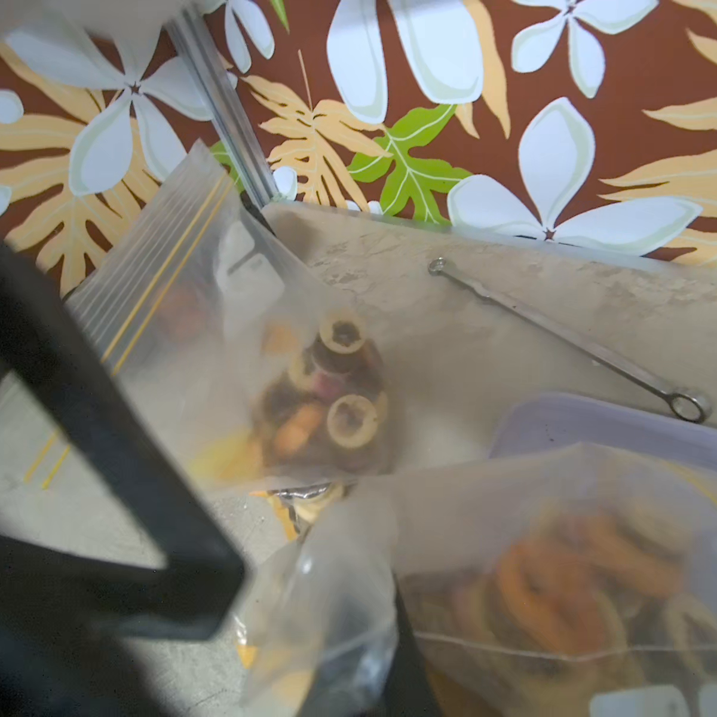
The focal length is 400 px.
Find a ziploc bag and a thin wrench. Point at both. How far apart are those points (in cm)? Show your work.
Ziploc bag: pixel (206, 282), depth ≈ 21.4 cm
Thin wrench: pixel (688, 401), depth ≈ 22.6 cm
Gap in the image plane ≈ 27.3 cm
Depth gap = 22.6 - 21.4 = 1.2 cm
Straight-line distance = √(gap in the image plane² + depth gap²) = √(27.3² + 1.2²) = 27.3 cm
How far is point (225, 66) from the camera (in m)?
0.561
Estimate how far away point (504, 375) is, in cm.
28.7
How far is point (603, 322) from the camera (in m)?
0.291
